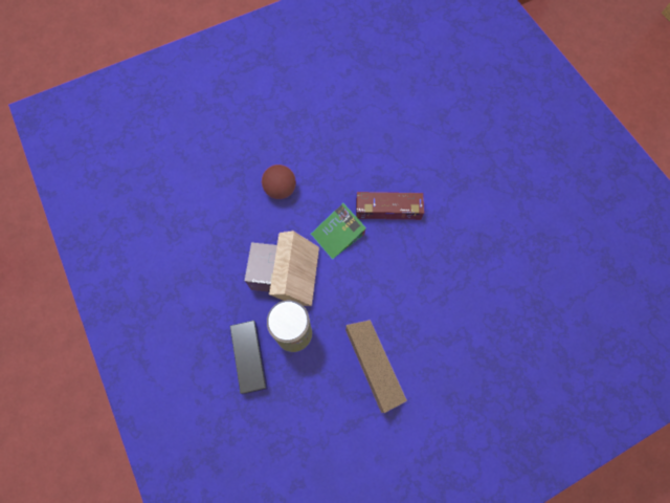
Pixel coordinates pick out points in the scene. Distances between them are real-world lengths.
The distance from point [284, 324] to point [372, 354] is 0.173 m.
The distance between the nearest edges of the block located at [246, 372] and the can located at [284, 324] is 0.029 m.
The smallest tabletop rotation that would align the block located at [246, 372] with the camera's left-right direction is 77 deg.
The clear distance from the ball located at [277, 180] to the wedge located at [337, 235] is 0.082 m.
